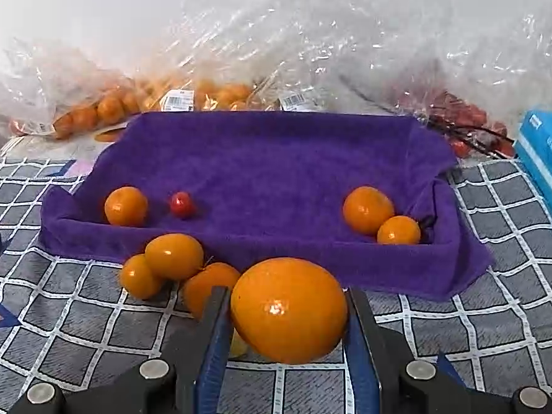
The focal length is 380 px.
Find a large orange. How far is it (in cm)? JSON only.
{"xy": [288, 310], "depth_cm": 9.7}
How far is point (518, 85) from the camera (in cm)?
42.8
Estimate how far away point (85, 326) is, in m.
0.246
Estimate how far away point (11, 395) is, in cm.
18.6
